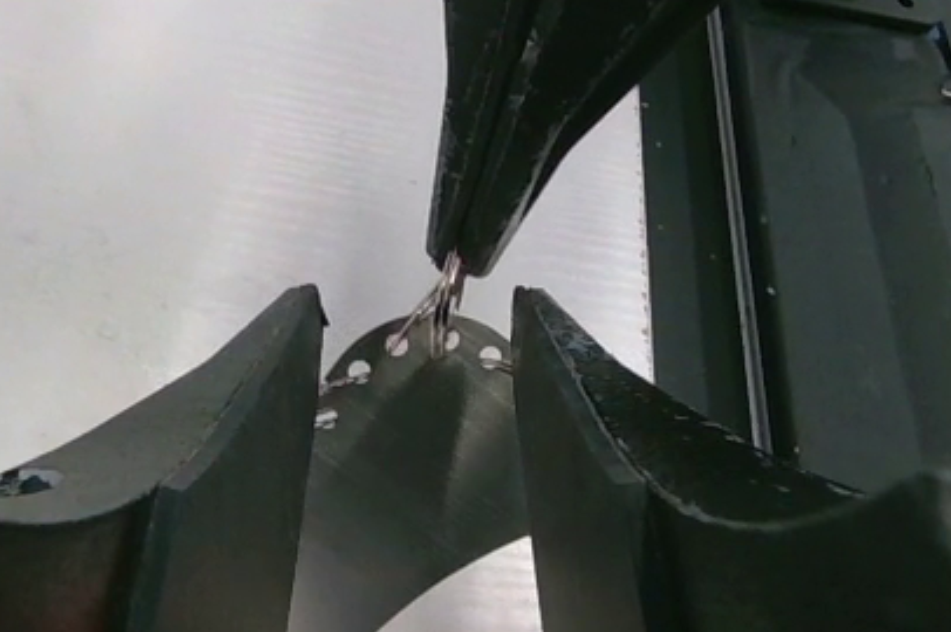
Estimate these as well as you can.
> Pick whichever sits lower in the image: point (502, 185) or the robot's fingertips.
the robot's fingertips
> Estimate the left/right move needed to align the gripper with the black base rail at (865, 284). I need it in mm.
136 millimetres right
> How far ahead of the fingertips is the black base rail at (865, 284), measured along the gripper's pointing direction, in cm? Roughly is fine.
8 centimetres
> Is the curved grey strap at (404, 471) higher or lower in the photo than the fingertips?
lower
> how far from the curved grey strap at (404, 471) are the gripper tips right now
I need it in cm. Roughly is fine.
4 centimetres
